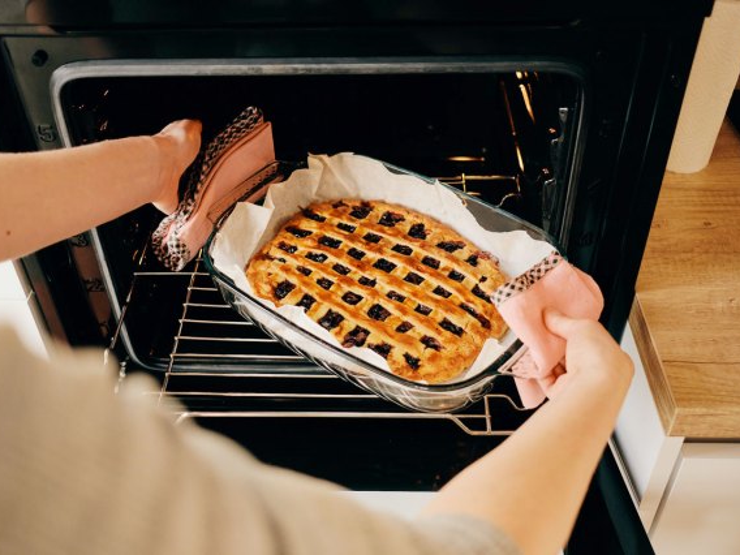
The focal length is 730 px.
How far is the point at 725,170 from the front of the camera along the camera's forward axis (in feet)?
3.88

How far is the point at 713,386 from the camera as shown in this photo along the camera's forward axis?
2.94 ft

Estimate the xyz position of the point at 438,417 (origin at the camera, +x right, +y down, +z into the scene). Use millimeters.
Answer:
(103, 212, 1112)

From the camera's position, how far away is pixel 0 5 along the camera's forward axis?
773 millimetres

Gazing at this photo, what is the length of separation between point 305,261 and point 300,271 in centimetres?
2

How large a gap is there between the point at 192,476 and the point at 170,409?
2.50 ft

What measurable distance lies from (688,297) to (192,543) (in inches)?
32.3

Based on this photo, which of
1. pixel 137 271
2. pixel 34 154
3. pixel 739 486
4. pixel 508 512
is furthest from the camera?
pixel 137 271

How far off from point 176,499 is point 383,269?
77 cm

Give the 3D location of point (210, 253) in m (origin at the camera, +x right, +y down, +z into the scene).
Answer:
(-0.23, -0.03, 1.06)

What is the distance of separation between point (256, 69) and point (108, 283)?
0.39 m

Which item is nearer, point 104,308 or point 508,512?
point 508,512

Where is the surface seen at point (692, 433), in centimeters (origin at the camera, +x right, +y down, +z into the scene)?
(39, 19, 90)

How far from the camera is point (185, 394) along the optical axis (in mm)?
1132

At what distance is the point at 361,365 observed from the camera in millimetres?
941

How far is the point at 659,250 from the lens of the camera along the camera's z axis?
1.06 metres

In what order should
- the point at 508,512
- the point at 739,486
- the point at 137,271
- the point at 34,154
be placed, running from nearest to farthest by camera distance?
the point at 508,512 → the point at 34,154 → the point at 739,486 → the point at 137,271

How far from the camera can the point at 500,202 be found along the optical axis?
1193 millimetres

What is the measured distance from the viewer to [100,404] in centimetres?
38

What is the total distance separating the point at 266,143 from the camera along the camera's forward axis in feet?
3.57

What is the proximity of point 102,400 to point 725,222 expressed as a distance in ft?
3.25

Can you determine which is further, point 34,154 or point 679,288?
point 679,288

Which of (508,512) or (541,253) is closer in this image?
(508,512)
